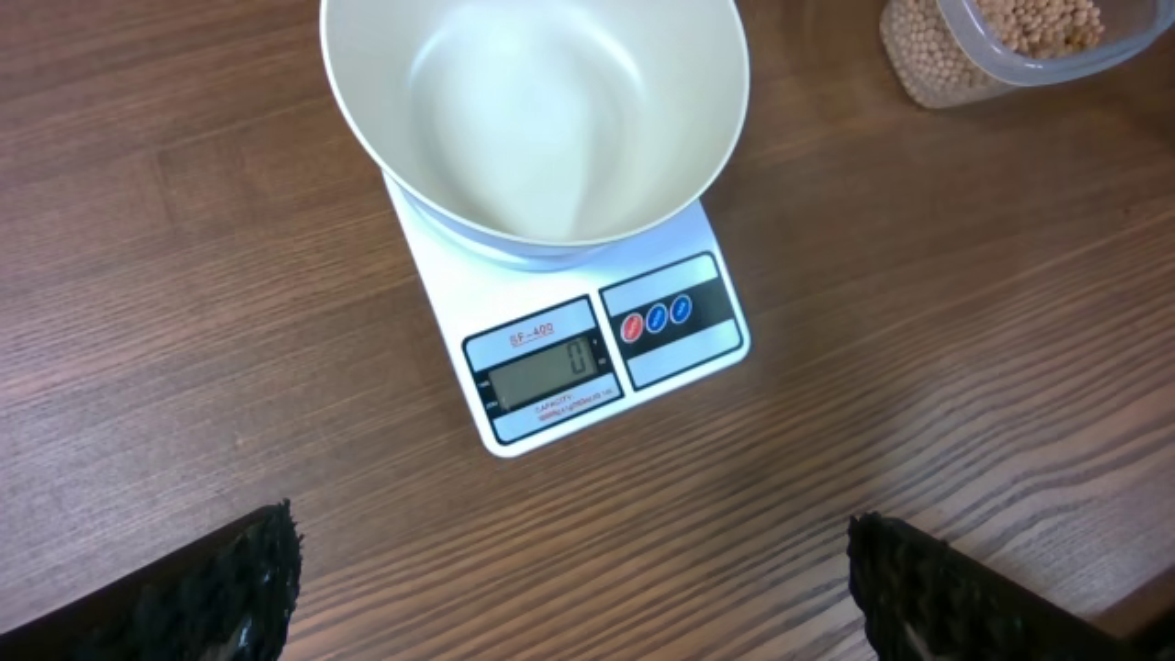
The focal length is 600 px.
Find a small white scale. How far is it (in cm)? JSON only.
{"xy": [581, 338], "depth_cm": 29.7}
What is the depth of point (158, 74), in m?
0.295
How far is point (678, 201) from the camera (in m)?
0.240
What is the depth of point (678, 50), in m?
0.278
